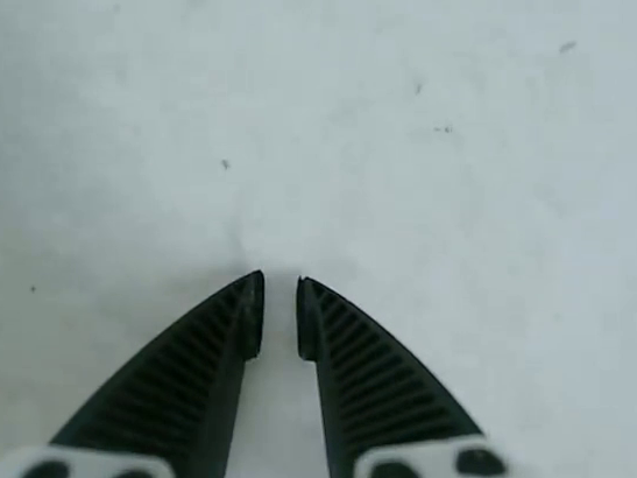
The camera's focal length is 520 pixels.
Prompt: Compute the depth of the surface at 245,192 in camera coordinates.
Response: Somewhere near 14.3 centimeters.

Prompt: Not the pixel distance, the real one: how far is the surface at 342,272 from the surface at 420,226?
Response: I get 2.5 centimeters.

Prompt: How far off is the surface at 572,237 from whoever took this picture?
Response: Close to 14.7 centimeters.

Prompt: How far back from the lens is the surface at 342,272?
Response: Around 14.7 centimeters.

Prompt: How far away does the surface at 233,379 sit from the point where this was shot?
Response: About 11.3 centimeters.

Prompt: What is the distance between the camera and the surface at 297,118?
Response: Roughly 14.1 centimeters.

